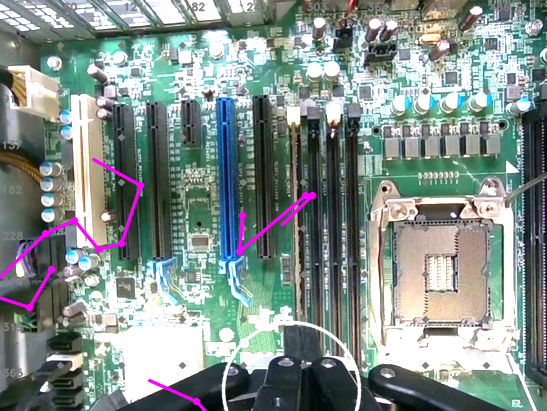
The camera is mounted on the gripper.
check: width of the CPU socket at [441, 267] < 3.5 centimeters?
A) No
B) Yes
A) No
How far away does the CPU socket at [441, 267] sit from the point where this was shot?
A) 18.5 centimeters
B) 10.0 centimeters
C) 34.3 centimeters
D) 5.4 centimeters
A) 18.5 centimeters
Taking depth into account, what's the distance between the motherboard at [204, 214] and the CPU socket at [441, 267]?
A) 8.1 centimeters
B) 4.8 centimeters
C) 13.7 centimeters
C) 13.7 centimeters
